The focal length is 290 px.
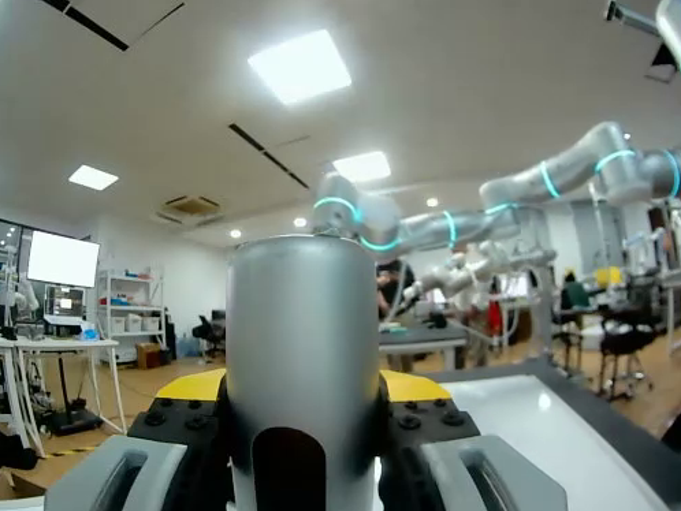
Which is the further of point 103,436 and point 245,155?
point 245,155

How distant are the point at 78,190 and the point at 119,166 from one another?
1.142 m

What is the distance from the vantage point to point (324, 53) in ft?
5.222

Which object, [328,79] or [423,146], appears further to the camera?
[423,146]

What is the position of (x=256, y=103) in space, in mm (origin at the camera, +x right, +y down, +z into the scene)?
(-687, -1299, 2141)

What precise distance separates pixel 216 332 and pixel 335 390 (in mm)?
5337

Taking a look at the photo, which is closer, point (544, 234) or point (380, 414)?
point (380, 414)

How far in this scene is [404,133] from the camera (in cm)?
280.5

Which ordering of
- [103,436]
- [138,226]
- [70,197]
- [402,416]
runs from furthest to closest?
[138,226], [70,197], [103,436], [402,416]

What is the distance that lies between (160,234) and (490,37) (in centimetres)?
561.5

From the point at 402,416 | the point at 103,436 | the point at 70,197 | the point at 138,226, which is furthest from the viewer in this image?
the point at 138,226

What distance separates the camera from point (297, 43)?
1468 mm

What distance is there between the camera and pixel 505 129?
2632mm

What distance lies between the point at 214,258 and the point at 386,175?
13.095 feet

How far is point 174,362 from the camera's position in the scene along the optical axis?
4.088 metres

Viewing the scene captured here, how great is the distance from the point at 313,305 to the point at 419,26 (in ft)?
7.082

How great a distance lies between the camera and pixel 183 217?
4.514m

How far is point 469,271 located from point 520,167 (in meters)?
3.036

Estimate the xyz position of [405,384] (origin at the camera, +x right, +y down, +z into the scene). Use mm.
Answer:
(24, 45, 93)

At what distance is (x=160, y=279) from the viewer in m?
4.367

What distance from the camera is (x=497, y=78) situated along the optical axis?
6.217 ft

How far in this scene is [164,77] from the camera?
5.177 ft

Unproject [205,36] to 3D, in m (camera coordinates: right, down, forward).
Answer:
(-0.837, -1.448, 1.338)
